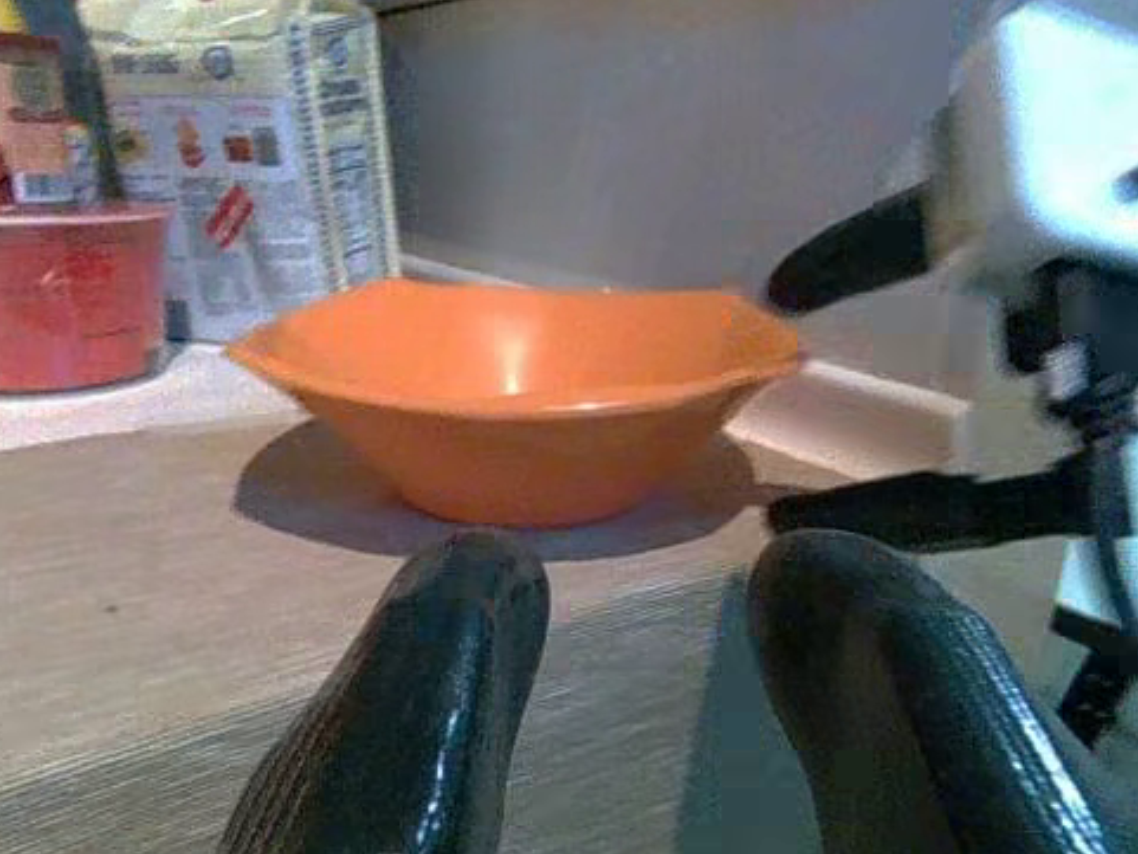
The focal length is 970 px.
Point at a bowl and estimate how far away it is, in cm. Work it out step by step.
Location: (36, 301)
Edge pixels: (23, 210), (25, 392)
Size in the image = sqrt((25 - 23)^2 + (392 - 210)^2) = 182 px
Actual size ≈ 8.4 cm
Distance from the camera = focal length * actual size / size in the image = 970 * 8.4 / 182 = 44.8 cm
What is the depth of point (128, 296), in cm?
47.4
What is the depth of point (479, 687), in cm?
7.2
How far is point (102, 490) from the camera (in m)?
0.33
